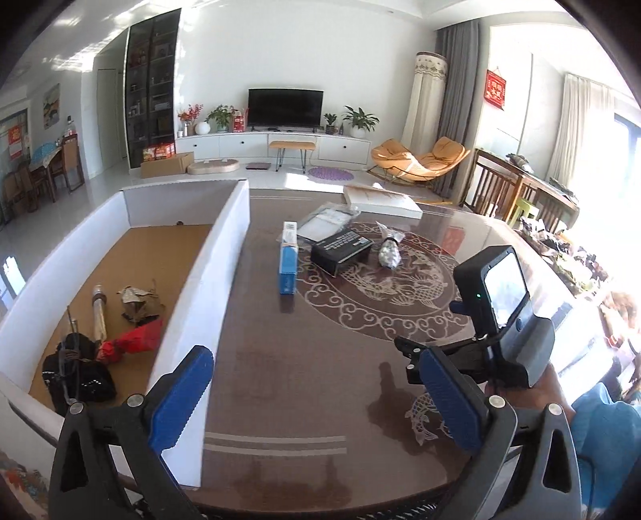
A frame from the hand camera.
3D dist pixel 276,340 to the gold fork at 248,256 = Not in this picture
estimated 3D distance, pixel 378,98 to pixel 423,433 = 3.21 m
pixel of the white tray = 216,256
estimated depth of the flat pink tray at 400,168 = Not found
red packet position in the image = 134,340
